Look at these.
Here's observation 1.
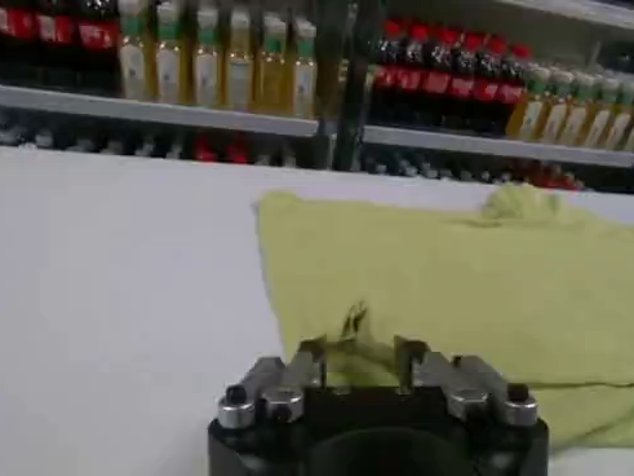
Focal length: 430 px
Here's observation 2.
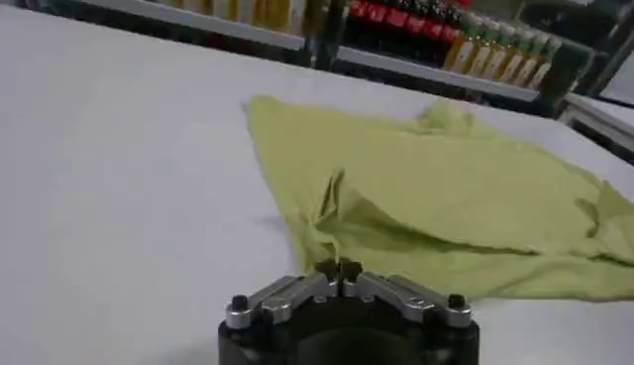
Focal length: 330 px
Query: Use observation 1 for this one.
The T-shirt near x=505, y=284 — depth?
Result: 37 cm
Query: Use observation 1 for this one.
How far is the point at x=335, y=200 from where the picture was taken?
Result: 47 cm
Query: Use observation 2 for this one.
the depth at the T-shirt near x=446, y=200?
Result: 34 cm
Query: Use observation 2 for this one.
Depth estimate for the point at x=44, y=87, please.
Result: 31 cm
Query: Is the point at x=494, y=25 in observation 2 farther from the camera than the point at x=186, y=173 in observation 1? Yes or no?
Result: yes
